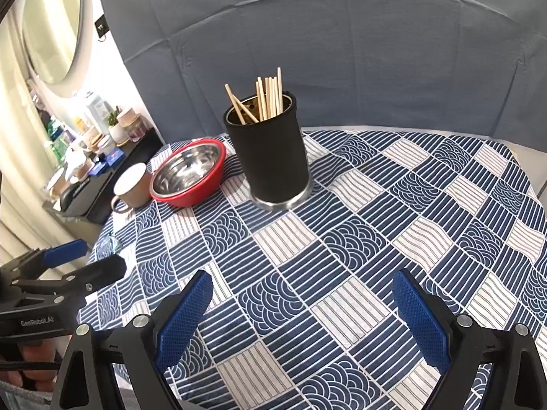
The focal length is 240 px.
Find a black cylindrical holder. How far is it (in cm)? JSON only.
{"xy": [269, 148], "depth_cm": 31.2}
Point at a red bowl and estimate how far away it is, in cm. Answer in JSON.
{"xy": [167, 178], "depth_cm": 45.9}
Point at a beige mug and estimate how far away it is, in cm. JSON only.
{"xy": [131, 188], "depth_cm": 41.9}
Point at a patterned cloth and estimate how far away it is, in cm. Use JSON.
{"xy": [301, 348], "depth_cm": 25.0}
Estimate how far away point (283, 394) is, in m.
0.214
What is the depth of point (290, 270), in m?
0.324
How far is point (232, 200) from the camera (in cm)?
42.8
